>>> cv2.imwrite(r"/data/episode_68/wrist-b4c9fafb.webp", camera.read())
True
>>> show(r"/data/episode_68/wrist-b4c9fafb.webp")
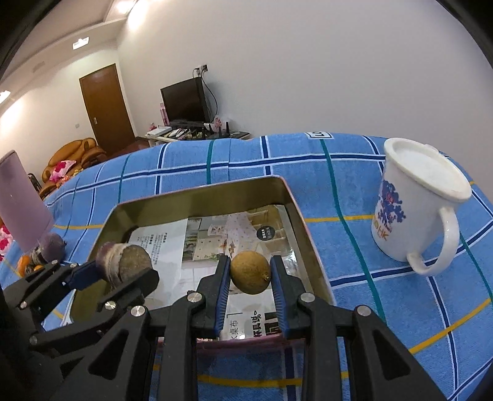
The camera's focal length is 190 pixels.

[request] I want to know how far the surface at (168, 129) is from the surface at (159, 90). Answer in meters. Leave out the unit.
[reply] 0.76
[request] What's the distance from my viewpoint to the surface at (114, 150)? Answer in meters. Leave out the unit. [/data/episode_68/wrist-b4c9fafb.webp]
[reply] 3.33
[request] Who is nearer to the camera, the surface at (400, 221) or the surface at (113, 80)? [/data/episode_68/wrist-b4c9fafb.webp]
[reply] surface at (400, 221)
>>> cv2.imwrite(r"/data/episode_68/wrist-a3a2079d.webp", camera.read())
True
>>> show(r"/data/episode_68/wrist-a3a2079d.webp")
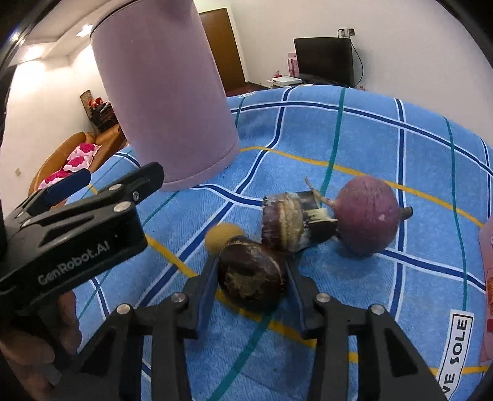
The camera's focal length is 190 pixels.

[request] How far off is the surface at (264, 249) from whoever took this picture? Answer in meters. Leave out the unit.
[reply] 0.10
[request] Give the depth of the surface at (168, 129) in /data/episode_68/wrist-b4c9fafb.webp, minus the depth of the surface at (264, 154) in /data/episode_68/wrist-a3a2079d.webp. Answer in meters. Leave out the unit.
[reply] 1.69
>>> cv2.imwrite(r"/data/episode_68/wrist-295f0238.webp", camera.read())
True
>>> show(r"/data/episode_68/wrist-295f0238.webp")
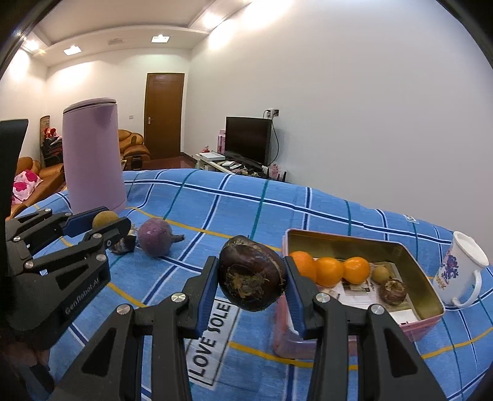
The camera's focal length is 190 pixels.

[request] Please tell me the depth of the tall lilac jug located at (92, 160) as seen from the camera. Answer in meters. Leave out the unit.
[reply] 0.24
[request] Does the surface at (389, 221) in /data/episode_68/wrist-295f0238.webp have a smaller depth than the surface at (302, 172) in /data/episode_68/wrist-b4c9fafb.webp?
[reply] No.
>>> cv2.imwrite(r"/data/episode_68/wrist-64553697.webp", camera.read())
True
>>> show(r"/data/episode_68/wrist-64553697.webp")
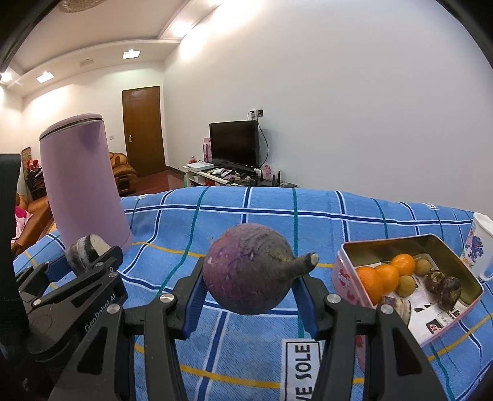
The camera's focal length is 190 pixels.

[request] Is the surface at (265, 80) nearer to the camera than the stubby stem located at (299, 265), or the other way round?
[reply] stubby stem located at (299, 265)
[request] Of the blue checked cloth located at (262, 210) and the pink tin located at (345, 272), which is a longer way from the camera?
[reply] blue checked cloth
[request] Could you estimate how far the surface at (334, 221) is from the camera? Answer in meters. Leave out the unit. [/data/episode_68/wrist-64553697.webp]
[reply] 0.27
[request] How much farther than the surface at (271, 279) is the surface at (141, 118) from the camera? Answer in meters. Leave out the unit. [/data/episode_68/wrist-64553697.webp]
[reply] 3.25
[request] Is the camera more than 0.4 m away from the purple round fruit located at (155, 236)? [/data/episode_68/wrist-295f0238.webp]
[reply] No.
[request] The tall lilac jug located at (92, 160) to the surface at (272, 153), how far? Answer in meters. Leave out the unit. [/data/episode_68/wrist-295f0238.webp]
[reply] 1.70
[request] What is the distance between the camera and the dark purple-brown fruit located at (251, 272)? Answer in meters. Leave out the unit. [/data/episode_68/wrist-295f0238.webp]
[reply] 0.10
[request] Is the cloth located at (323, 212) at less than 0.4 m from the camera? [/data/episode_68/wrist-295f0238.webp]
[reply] Yes.
